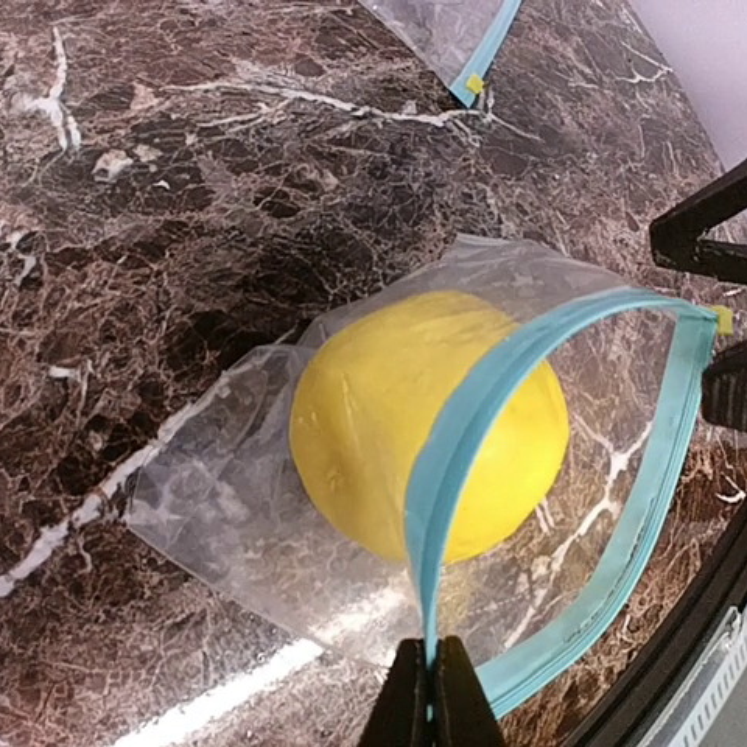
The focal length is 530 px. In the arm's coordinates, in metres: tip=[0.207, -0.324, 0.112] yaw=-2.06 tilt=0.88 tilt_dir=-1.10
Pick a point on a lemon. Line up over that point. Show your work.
Lemon: at (372, 392)
Where the gripper would land: (270, 592)
Offset right in the picture ≈ -0.001 m
Offset up in the picture ≈ 0.056 m
Picture right, in the arm's axes = (cos(yaw), sin(yaw)) = (cos(-2.06), sin(-2.06)) = (-0.470, -0.883)
Picture up, in the arm's axes = (-sin(yaw), cos(yaw)) = (0.883, -0.470)
Move = offset right × picture right + offset up × picture up = -0.001 × (-0.470, -0.883) + 0.056 × (0.883, -0.470) = (0.050, -0.025) m
Target = tip + move = (0.207, -0.324) + (0.050, -0.025) = (0.257, -0.349) m
Length of the move = √(0.050² + (-0.025)²) = 0.056 m
Lined up before the move (within 0.02 m)? 0.056 ≥ 0.02, so no
